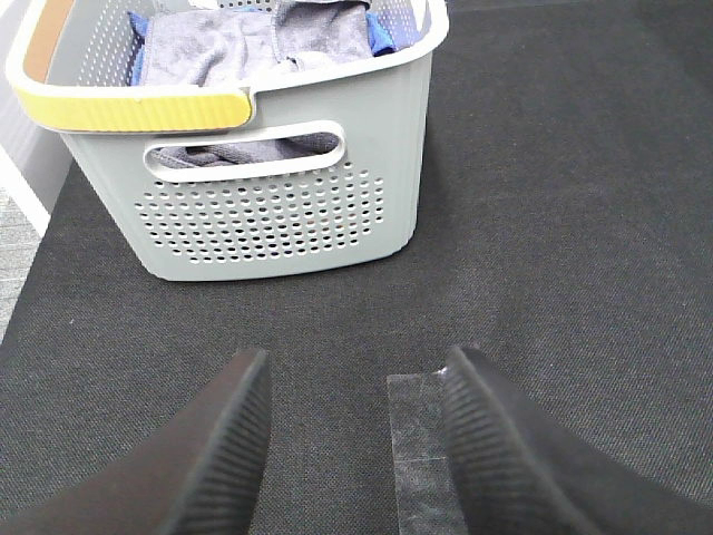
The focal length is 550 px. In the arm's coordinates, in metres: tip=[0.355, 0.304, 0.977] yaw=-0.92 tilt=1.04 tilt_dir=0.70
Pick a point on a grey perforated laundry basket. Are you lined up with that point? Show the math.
Grey perforated laundry basket: at (280, 205)
Where the gripper would land if it went straight down: below the picture
Error right in the picture ≈ -0.058 m
Error up in the picture ≈ 0.204 m
Picture right, in the arm's axes = (cos(yaw), sin(yaw)) = (cos(-0.92), sin(-0.92)) = (0.606, -0.796)
Picture up, in the arm's axes = (-sin(yaw), cos(yaw)) = (0.796, 0.606)
Move = error right * picture right + error up * picture up = -0.058 * (0.606, -0.796) + 0.204 * (0.796, 0.606) = (0.127, 0.170) m
Target = tip + move = (0.355, 0.304) + (0.127, 0.170) = (0.482, 0.474) m
Distance to move = sqrt(0.127^2 + 0.170^2) = 0.212 m
Lined up (within 0.02 m)? 0.212 >= 0.02, so no
